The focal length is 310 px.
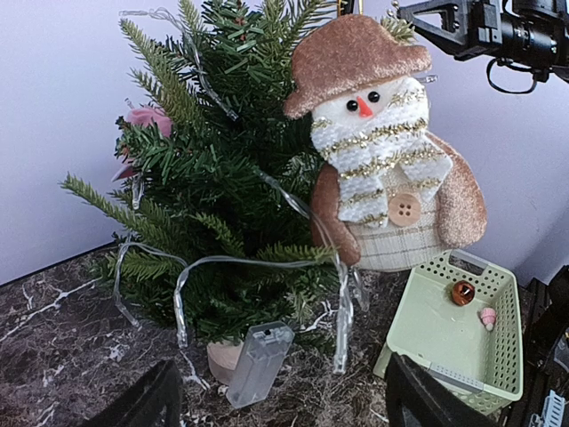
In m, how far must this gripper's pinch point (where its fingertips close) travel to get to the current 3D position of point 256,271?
0.087

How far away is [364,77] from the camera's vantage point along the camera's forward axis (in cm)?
10.9

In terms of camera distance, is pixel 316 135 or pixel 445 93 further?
pixel 445 93

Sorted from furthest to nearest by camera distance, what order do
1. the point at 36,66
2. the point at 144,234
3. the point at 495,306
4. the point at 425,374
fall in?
the point at 495,306 > the point at 36,66 > the point at 144,234 > the point at 425,374

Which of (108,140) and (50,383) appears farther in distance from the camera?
(108,140)

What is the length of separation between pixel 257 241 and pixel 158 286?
78mm

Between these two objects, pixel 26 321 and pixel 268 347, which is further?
pixel 26 321

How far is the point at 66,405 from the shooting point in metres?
0.269

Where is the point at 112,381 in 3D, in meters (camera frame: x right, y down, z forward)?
(-0.215, 0.217, 0.318)

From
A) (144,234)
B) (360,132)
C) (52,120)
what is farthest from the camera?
(52,120)

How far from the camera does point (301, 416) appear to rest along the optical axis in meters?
0.318

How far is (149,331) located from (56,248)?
285 millimetres

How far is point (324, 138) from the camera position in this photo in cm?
12.3

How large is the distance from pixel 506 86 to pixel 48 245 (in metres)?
1.028

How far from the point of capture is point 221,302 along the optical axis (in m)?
0.179

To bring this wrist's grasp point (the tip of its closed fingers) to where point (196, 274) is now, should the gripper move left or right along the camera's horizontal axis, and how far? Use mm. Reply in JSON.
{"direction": "left", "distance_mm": 50}

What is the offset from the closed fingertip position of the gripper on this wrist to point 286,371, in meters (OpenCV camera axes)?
(0.011, 0.156, 0.282)

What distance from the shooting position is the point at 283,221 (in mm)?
180

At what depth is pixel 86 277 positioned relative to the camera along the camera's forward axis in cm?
46.6

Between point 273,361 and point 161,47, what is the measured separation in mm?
237

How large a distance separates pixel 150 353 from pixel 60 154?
14.39 inches

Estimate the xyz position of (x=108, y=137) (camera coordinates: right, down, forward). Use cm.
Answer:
(-30.8, -14.1, 48.8)

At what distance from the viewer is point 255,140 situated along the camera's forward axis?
7.34 inches

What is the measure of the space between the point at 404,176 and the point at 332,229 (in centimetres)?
4.0

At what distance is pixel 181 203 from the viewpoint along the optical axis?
6.88 inches

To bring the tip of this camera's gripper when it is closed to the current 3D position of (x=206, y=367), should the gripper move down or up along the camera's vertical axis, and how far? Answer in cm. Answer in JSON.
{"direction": "down", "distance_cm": 14.9}

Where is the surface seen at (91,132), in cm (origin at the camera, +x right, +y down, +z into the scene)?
(-33.0, -14.5, 46.0)
